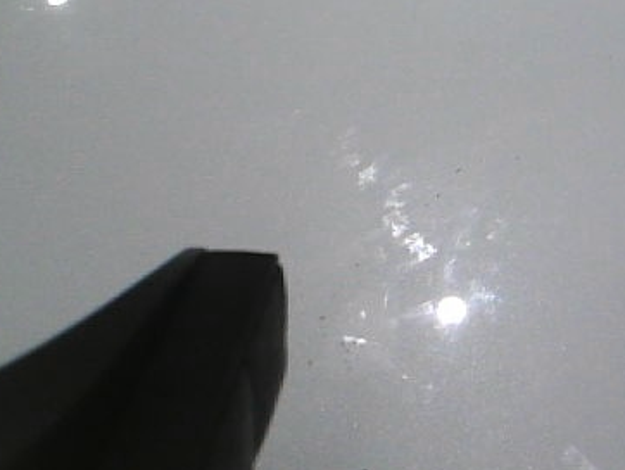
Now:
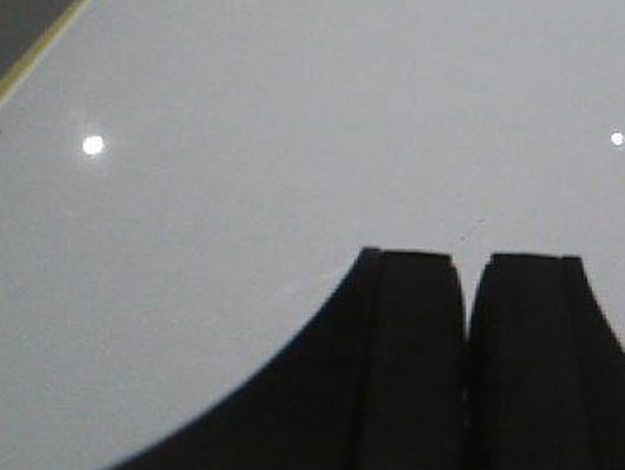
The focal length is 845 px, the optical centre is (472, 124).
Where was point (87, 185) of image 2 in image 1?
[22, 155]
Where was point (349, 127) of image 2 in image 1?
[307, 60]
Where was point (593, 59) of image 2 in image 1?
out of view
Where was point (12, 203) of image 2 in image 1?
out of view
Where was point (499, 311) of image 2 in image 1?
on the gripper
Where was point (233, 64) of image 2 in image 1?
out of view
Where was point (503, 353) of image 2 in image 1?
on the gripper
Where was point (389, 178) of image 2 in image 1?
[355, 124]
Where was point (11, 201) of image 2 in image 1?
out of view
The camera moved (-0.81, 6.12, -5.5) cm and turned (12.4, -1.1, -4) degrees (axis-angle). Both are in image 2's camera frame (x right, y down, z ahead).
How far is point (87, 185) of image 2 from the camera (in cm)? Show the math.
Match in image 1: (22, 155)
Lens distortion: small
Without the rotation = (22, 155) rotated by (-12.4, 1.1, 4) degrees = (23, 309)
Parallax in y = 309 - 185 = 124 px
Pixels from centre = 309 - 124 = 185 px
Depth = (focal length * move down - pixels from centre * move ahead) / parallax = (845 * 6.12 - 185 * (-5.5)) / 124 = (5171.4 - (-1017.5)) / 124 = 6188.9 / 124 = 49.9 cm
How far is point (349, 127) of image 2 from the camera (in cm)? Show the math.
Match in image 1: (307, 60)
Lens distortion: small
Without the rotation = (307, 60) rotated by (-12.4, 1.1, 4) degrees = (321, 233)
Parallax in y = 233 - 127 = 106 px
Pixels from centre = 233 - 124 = 109 px
Depth = (focal length * move down - pixels from centre * move ahead) / parallax = (845 * 6.12 - 109 * (-5.5)) / 106 = (5171.4 - (-599.5)) / 106 = 5770.9 / 106 = 54.4 cm
